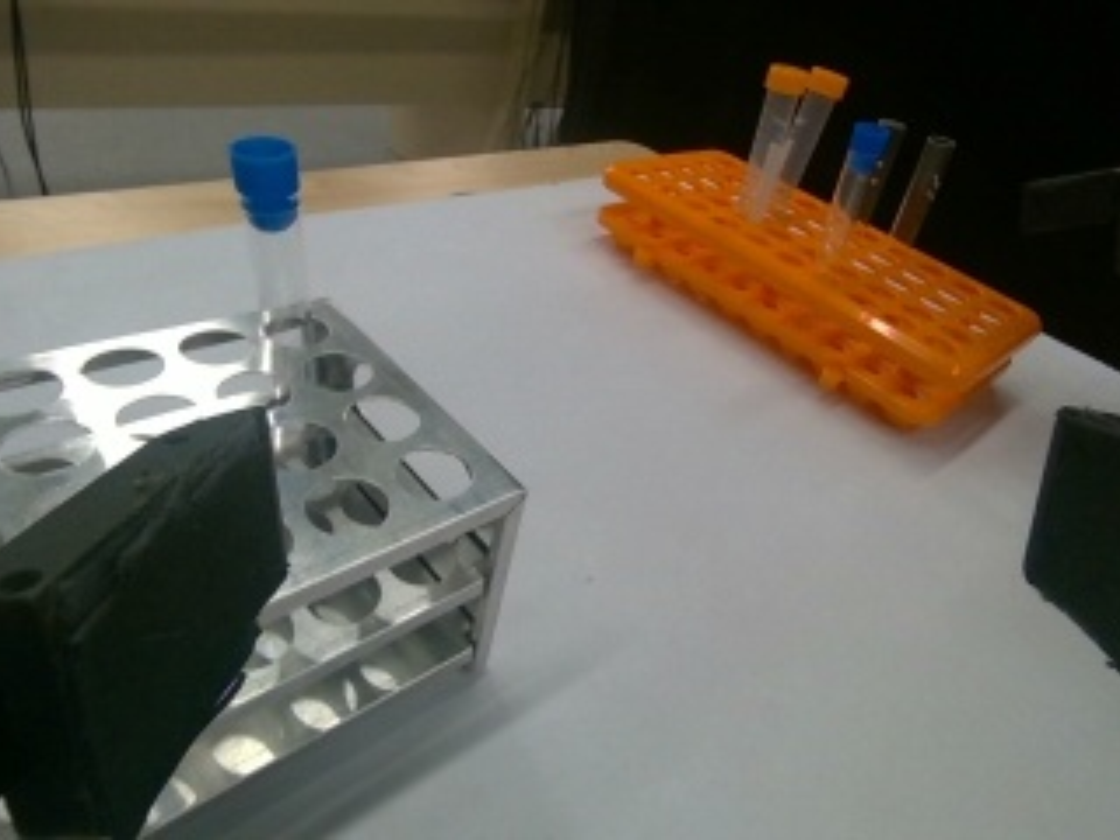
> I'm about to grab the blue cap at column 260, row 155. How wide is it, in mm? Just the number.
14
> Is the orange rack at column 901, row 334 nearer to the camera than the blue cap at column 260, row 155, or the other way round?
blue cap
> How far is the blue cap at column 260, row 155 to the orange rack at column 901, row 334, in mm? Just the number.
301
